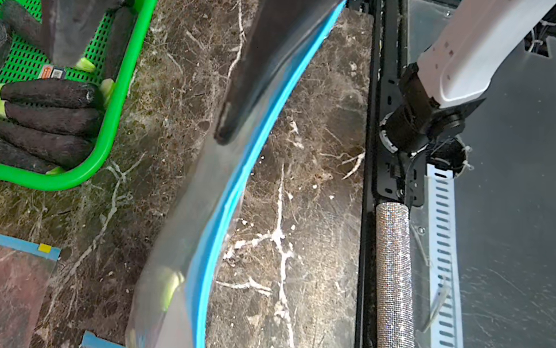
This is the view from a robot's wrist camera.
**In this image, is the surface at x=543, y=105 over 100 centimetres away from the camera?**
Nope.

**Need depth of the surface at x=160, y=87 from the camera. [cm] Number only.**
55.7

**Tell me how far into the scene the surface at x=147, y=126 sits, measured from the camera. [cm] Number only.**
52.8

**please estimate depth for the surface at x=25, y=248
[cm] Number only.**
42.1

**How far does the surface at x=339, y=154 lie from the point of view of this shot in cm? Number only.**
59.8

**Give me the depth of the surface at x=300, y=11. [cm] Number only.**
10.2

